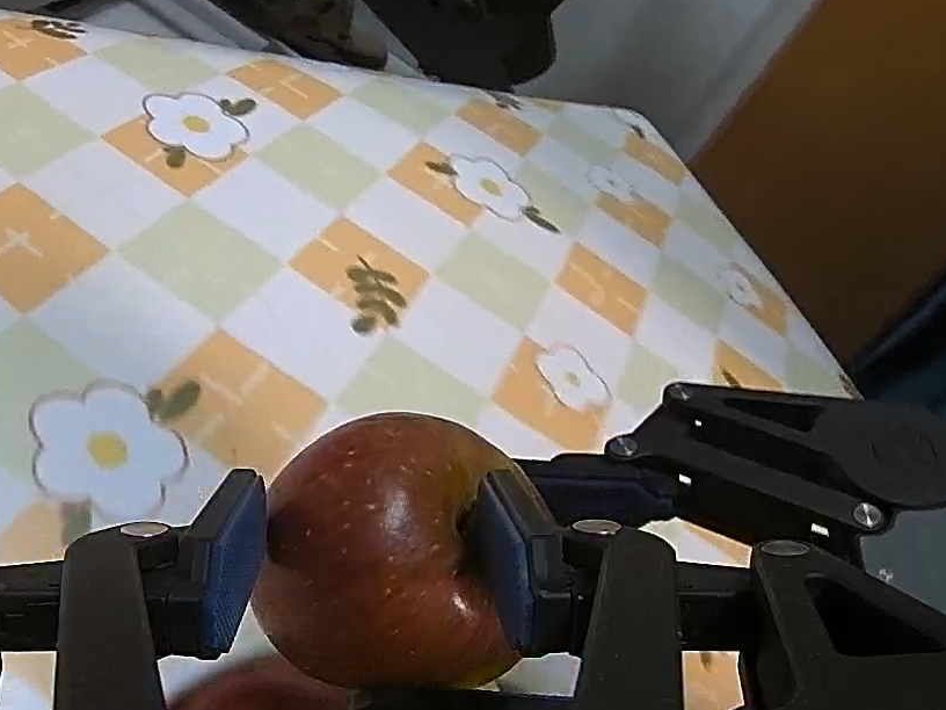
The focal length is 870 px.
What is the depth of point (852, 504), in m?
0.176
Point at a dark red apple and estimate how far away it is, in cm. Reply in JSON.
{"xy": [368, 594], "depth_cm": 14.6}
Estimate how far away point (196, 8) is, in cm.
137.0
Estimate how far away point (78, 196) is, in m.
0.367
